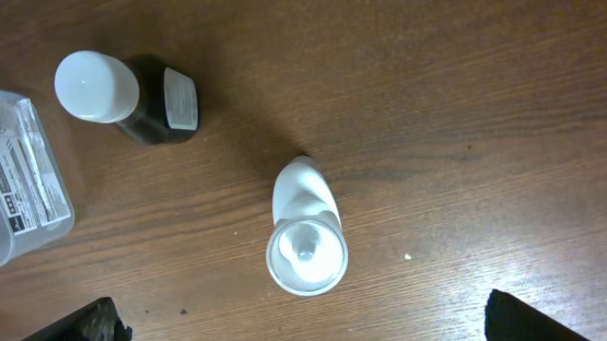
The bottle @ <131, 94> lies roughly 13 cm from the fingertips.
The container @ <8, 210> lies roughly 21 cm from the fingertips.
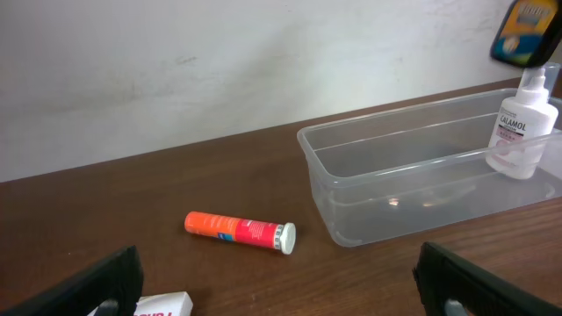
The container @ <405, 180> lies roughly 21 cm from the fingertips.
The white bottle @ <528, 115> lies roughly 37 cm from the fingertips.
